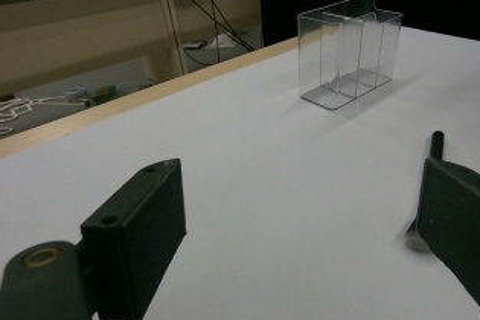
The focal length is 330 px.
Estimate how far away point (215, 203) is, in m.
0.288
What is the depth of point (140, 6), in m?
1.533
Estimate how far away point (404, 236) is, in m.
0.252
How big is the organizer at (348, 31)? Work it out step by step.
Physical size ≈ 12.4 cm
Edge pixels: (299, 54), (395, 51)
Size in pixels = √((395 - 299)² + (54 - 51)²) = 96 px
